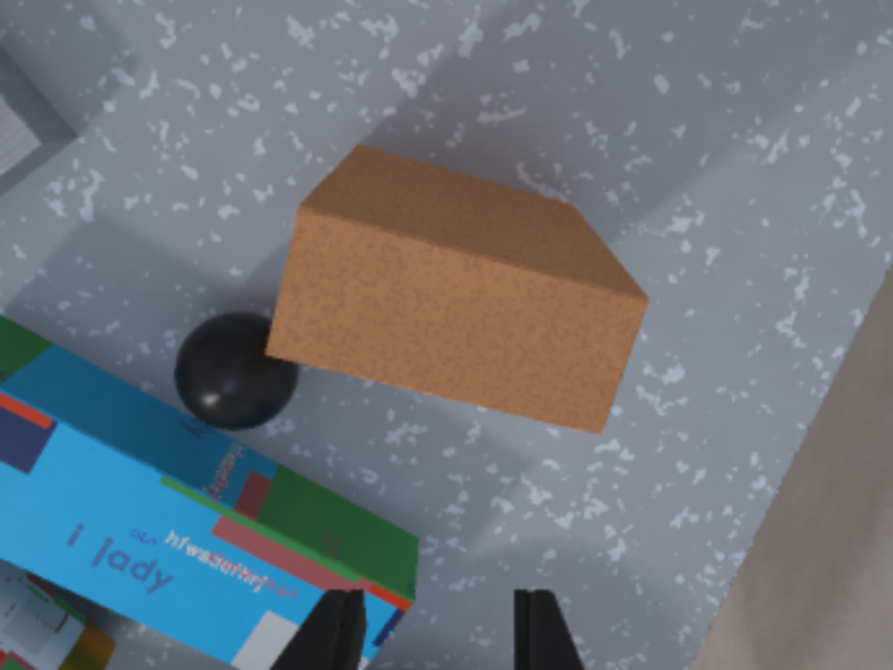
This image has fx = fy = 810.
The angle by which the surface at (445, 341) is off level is 0 degrees.
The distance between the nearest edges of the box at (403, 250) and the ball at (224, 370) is 34 millimeters.
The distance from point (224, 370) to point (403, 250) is 121 millimeters.
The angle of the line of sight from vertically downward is 20 degrees.
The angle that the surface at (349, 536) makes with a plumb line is 0 degrees.
